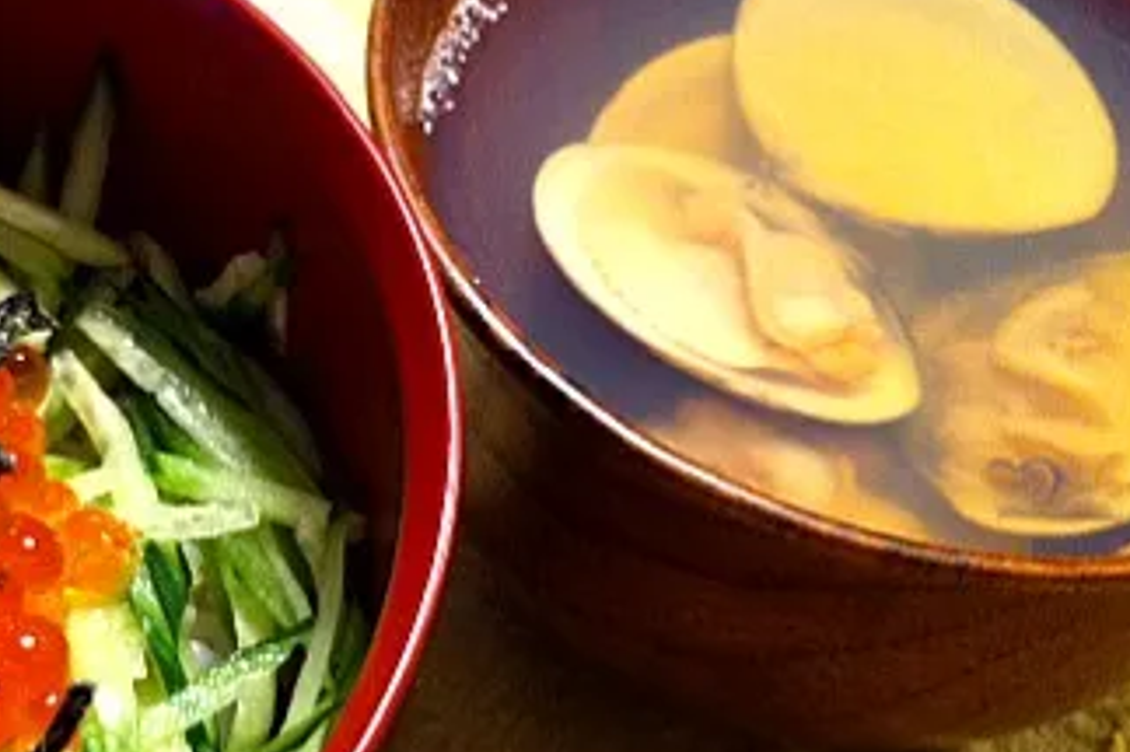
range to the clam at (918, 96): 41 cm
